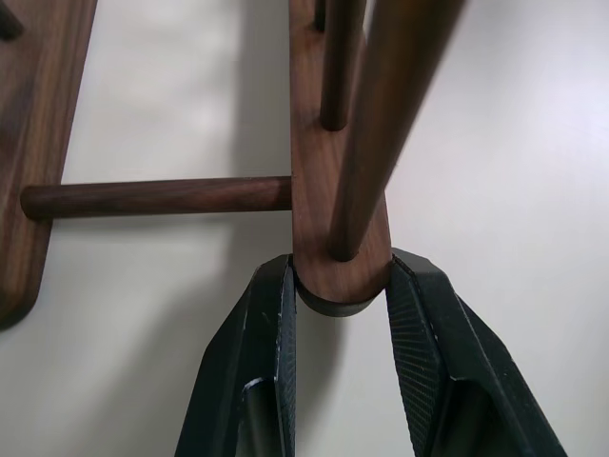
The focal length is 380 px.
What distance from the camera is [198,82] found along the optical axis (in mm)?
154

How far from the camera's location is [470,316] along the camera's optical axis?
70mm

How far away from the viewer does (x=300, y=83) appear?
114mm

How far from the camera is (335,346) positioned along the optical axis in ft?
0.385

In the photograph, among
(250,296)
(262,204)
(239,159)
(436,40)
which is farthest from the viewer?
(239,159)

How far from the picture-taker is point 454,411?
0.201 feet

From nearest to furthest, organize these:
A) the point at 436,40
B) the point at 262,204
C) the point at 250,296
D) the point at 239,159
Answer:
the point at 436,40, the point at 250,296, the point at 262,204, the point at 239,159

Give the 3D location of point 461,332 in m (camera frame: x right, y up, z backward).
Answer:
(0.027, -0.018, -0.065)

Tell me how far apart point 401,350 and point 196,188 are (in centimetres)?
6.9

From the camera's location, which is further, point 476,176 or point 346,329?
point 476,176

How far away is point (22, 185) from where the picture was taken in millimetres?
107

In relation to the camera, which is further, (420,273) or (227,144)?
(227,144)

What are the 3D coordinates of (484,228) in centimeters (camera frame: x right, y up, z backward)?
(6.8, 0.2, -14.2)

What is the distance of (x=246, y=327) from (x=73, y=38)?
0.431ft

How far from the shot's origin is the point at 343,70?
8.8 centimetres

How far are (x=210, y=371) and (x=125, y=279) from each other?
0.072 m

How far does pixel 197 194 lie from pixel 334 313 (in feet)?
0.164

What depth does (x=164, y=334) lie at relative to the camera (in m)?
0.114

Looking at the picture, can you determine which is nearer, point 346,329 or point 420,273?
point 420,273

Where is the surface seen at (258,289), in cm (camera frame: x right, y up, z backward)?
(-1.0, -1.2, -7.7)

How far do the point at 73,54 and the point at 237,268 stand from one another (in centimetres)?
9.8

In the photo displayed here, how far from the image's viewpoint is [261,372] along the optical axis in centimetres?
6.1

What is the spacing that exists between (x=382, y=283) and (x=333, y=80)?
0.167ft
